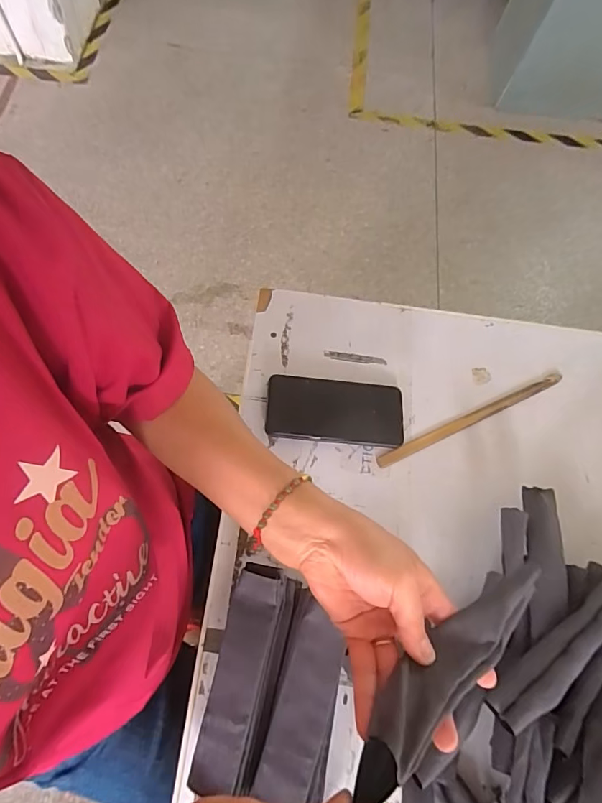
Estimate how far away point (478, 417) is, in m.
0.541
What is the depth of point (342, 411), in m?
0.530
